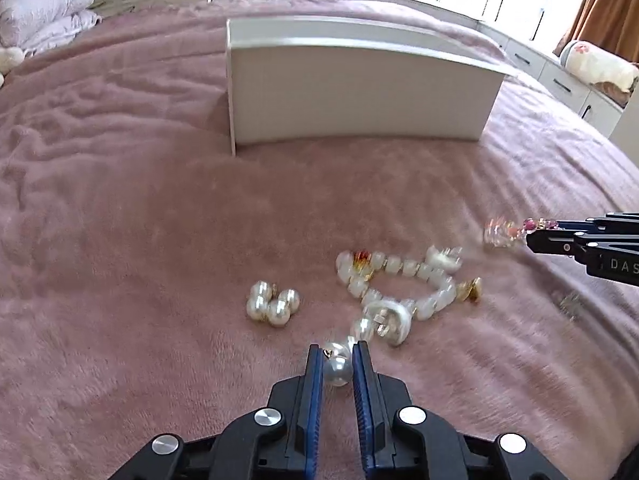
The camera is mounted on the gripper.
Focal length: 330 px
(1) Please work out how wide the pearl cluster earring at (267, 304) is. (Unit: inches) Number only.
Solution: 1
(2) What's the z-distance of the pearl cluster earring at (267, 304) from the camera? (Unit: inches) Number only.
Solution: 6
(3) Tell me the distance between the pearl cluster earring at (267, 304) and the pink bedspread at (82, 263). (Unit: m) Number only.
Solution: 0.13
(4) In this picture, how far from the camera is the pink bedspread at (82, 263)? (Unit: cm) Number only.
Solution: 17
